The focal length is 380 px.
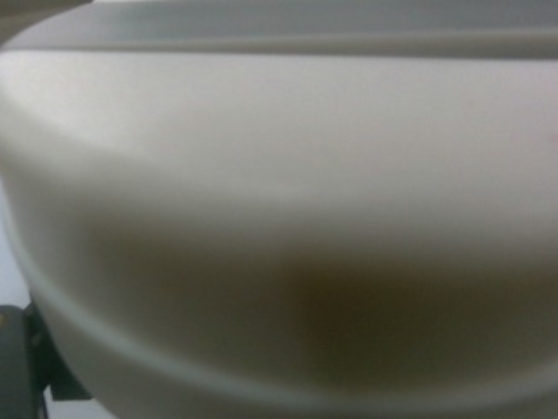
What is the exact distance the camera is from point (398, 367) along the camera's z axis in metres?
0.060

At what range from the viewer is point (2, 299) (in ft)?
0.508

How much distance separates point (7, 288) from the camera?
15.9 centimetres

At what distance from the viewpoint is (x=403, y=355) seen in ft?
0.200

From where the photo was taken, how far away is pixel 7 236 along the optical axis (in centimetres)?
18.4

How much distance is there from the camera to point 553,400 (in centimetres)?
6.3

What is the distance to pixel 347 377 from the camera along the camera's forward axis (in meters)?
0.060

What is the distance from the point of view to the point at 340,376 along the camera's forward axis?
0.196 feet

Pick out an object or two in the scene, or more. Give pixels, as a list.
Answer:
- white lid (299, 175)
